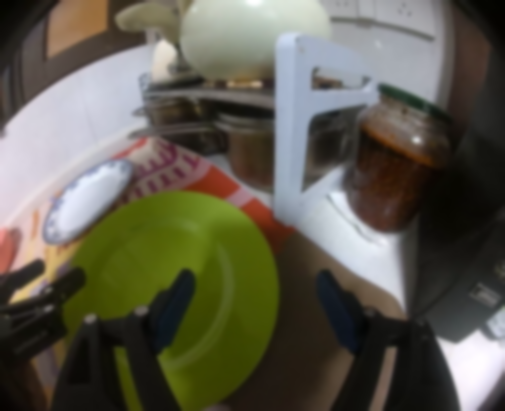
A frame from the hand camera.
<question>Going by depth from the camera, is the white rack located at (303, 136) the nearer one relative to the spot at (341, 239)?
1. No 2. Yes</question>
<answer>2</answer>
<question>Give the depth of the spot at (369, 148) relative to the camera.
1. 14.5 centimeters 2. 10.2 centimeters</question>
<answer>1</answer>
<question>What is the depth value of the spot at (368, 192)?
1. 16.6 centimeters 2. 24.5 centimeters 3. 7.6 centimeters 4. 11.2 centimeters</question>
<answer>1</answer>
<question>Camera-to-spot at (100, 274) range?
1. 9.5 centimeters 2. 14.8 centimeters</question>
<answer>2</answer>
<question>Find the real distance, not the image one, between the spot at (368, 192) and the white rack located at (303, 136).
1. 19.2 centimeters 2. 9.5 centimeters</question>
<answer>2</answer>
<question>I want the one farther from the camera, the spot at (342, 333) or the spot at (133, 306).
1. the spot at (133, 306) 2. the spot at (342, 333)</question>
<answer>1</answer>
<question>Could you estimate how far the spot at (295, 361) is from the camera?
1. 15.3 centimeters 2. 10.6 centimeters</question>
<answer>2</answer>
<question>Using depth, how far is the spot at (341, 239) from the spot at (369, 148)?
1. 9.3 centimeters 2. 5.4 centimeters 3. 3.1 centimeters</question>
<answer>1</answer>
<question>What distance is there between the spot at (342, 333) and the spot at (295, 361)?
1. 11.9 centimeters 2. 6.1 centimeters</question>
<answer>2</answer>
